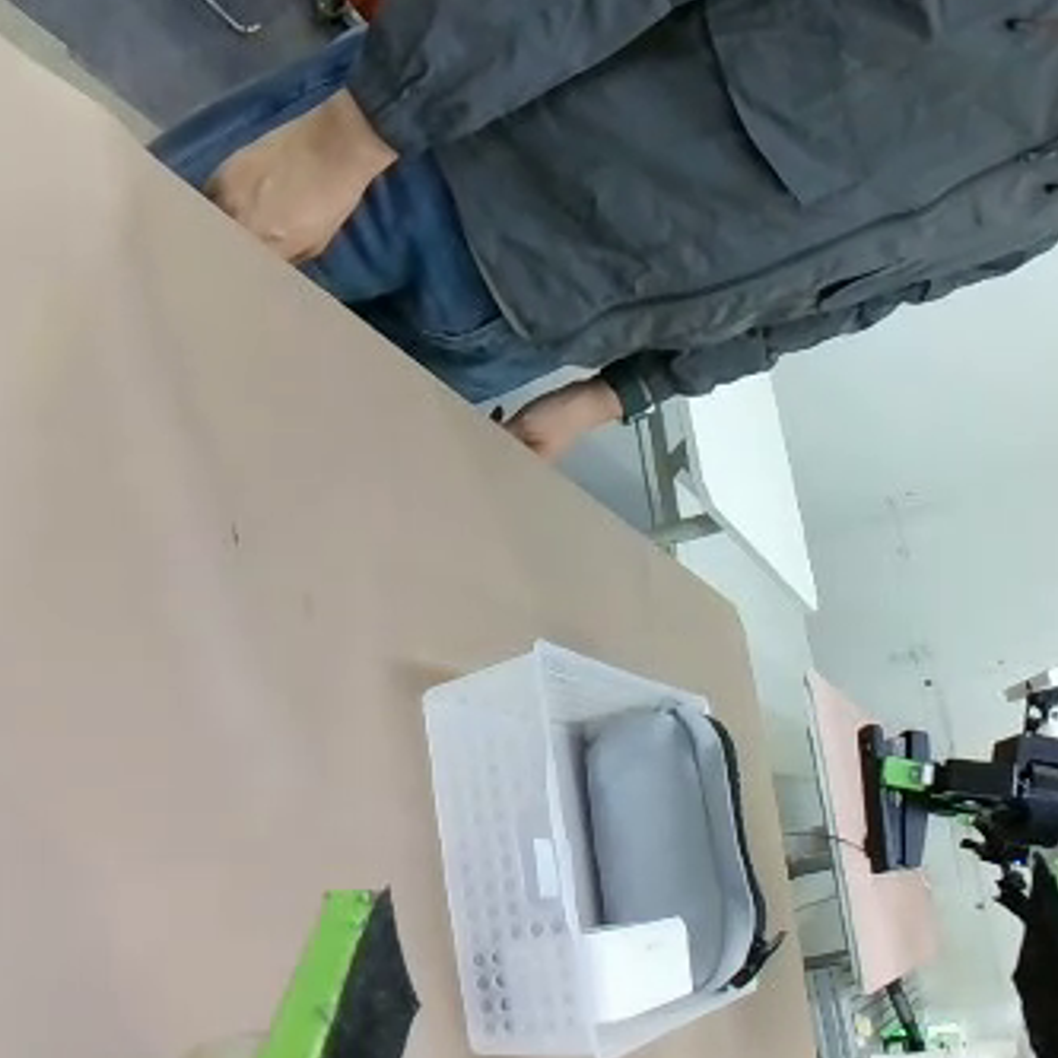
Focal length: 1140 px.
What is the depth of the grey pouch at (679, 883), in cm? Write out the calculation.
Real size ≈ 18.4 cm
Endpoints: (634, 713), (708, 990)
Size in the image = √((708 − 634)² + (990 − 713)²) = 287 px
Depth = focal length × real size / size in the image = 1140 × 18.4 / 287 = 73.1 cm
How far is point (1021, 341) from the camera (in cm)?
327.6
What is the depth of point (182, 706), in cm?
42.3
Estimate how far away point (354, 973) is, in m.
0.117
